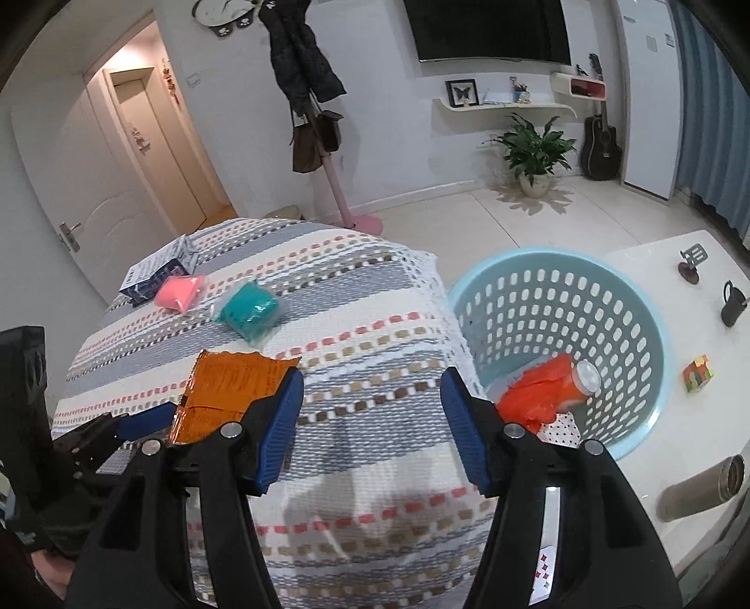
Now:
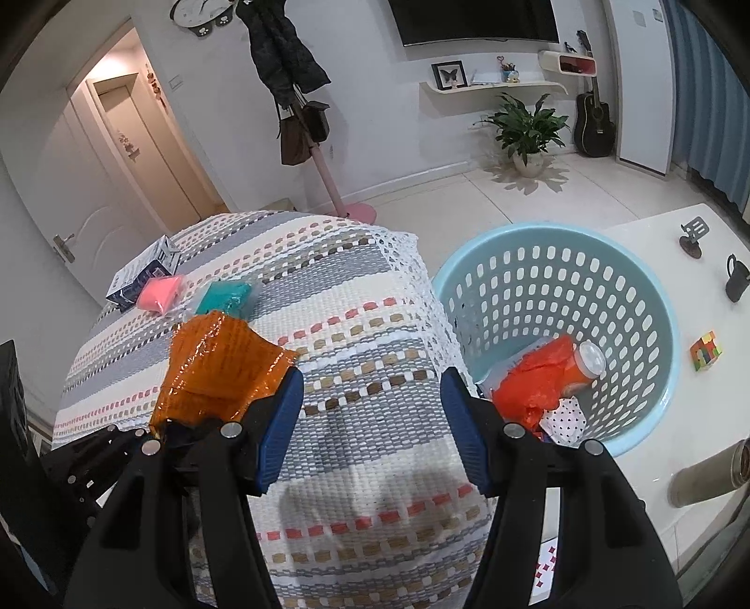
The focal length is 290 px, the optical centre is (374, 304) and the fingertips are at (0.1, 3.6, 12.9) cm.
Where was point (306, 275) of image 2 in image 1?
[333, 286]
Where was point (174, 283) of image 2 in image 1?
[195, 283]
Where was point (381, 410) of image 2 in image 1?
[406, 412]
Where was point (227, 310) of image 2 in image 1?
[256, 315]
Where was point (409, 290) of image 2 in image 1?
[430, 306]
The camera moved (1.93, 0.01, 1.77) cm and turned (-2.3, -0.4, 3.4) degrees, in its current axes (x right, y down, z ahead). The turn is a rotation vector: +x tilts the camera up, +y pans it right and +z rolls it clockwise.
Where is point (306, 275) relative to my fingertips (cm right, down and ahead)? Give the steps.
Match in image 1: (333, 286)
Lens distortion: small
Corrected for the turn = (333, 286) rotated by (2.3, 0.4, -3.4) degrees = (334, 277)
Shift in x = 334 − 306 = 28 px
Pixels from centre = 334 − 374 = -40 px
Depth = (focal length × move right − pixels from centre × move ahead) ÷ shift = (290 × 1.93 − (-40) × 1.77) ÷ 28 = (559.7 − (-70.8)) ÷ 28 = 630.5 ÷ 28 = 22.5 cm
Right of the camera = (x − centre x) × depth ÷ focal length = (306 − 374) × 22.5 ÷ 290 = -5.3 cm
Down from the camera = (y − centre y) × depth ÷ focal length = (275 − 304) × 22.5 ÷ 290 = -2.2 cm
Offset = (right, down, depth) − fingertips = (-5.3, -2.2, 22.5) − (0.1, 3.6, 12.9) = (-5.4, -5.8, 9.6) cm
Is that point where the fingertips would close? no
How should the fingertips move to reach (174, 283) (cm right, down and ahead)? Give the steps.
Match in image 1: (195, 283)
Lens distortion: too large to triangulate
Depth by eye ≈ 25.7 cm
Right of the camera ≈ -21.5 cm
Down from the camera ≈ -2.2 cm
Offset = (right, down, depth) − fingertips = (-21.5, -2.2, 25.7) − (0.1, 3.6, 12.9) = (-21.6, -5.8, 12.8) cm
Is that point where the fingertips would close? no
